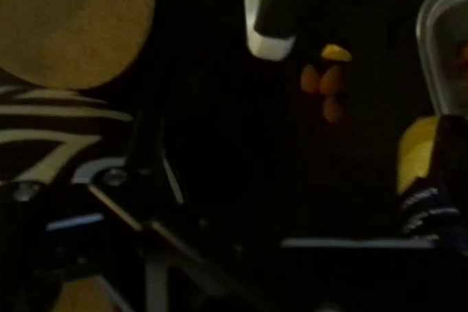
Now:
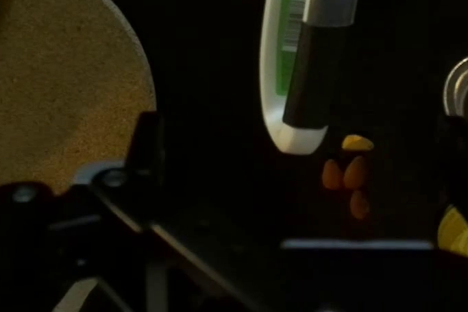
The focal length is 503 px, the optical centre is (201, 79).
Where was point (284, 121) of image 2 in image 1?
[255, 28]
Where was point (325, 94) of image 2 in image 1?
[291, 8]
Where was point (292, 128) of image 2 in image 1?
[260, 36]
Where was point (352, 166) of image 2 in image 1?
[329, 74]
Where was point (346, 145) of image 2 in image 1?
[325, 54]
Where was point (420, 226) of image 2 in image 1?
[384, 134]
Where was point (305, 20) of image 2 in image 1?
out of view
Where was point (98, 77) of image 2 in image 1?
out of view
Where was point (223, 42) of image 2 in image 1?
out of view
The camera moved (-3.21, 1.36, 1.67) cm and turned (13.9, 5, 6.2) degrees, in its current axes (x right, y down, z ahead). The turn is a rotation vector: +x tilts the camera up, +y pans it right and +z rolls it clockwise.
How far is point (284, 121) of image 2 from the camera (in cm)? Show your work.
Same point in image 1: (255, 28)
Lens distortion: small
Without the rotation = (255, 28) rotated by (-13.9, -5, -6.2) degrees = (212, 147)
Shift in x = 212 - 284 = -72 px
Pixels from centre = 212 - 201 = 11 px
Depth = (focal length * move right - pixels from centre * move ahead) / shift = (503 * (-3.21) - 11 * 1.67) / (-72) = (-1614.63 - 18.37) / (-72) = -1633 / (-72) = 22.7 cm
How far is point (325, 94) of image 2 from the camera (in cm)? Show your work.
Same point in image 1: (291, 8)
Lens distortion: small
Without the rotation = (291, 8) rotated by (-13.9, -5, -6.2) degrees = (244, 124)
Shift in x = 244 - 325 = -81 px
Pixels from centre = 244 - 201 = 43 px
Depth = (focal length * move right - pixels from centre * move ahead) / shift = (503 * (-3.21) - 43 * 1.67) / (-81) = (-1614.63 - 71.81) / (-81) = -1686.44 / (-81) = 20.8 cm
